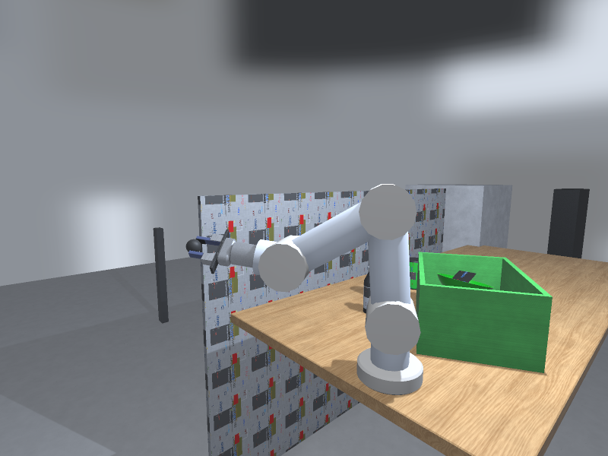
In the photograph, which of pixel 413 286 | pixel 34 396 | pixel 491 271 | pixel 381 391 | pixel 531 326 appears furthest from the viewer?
pixel 34 396

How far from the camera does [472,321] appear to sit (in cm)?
75.4

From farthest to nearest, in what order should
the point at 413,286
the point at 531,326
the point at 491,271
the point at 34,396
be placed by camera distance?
the point at 34,396, the point at 413,286, the point at 491,271, the point at 531,326

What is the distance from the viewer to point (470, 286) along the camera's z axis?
0.919 m

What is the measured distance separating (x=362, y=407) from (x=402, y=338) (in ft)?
4.524

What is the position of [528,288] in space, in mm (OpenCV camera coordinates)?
(537, 144, 807)

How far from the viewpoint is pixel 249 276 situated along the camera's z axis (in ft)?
4.162

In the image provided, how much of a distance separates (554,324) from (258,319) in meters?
0.856

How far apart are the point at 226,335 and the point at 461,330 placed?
0.806 metres

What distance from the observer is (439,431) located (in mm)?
555

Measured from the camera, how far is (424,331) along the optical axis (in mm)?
790

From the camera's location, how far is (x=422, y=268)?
92.1cm

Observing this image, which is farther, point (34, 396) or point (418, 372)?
point (34, 396)

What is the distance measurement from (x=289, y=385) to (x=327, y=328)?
0.678m

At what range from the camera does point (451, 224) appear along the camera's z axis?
2225 millimetres

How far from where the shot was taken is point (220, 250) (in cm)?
74.0

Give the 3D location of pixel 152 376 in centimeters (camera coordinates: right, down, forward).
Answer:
(-93.0, 91.1, 207.1)

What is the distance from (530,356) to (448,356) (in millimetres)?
164

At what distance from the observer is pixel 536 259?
176.5cm

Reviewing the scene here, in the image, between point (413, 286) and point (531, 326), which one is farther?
point (413, 286)

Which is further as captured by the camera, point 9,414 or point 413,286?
point 9,414

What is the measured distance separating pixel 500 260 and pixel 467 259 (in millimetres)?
95

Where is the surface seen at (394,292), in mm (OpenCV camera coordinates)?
(173, 123, 645)
